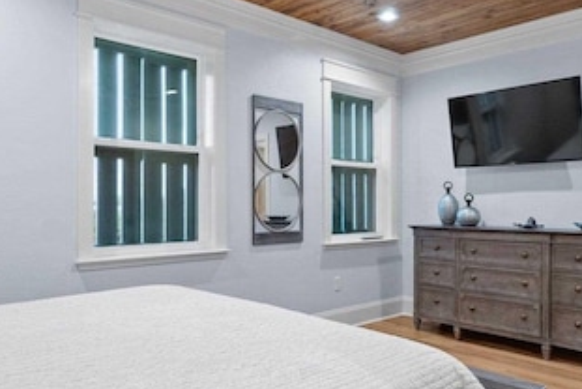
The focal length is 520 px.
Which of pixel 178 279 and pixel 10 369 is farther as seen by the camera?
pixel 178 279

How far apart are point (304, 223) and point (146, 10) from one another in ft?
6.22

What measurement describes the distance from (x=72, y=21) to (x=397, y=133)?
10.0 ft

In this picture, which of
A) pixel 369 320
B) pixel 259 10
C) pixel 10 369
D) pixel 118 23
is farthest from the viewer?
pixel 369 320

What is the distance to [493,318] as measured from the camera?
3850 millimetres

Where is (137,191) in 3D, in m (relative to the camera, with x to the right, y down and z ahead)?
(-0.98, -0.02, 3.38)

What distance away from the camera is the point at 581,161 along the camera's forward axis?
3877 millimetres

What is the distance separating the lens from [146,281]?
323 cm

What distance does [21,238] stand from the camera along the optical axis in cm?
275

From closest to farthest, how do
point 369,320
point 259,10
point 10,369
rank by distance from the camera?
point 10,369
point 259,10
point 369,320

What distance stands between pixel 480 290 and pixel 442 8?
213cm

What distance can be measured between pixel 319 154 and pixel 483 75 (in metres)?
1.60

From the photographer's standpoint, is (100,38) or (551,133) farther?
(551,133)

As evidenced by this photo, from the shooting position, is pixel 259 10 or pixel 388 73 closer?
pixel 259 10

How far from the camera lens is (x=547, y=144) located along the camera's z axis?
3939 mm

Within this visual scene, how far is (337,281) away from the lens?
435cm

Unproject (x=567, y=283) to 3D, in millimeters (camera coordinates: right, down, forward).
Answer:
(1891, 606, 3479)

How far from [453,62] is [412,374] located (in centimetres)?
393

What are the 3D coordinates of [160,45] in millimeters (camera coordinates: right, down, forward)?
(-846, -966, 3410)

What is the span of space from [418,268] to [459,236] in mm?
478

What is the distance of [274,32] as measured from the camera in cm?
397

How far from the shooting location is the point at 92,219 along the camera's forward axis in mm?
3037

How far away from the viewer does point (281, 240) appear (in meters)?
3.95
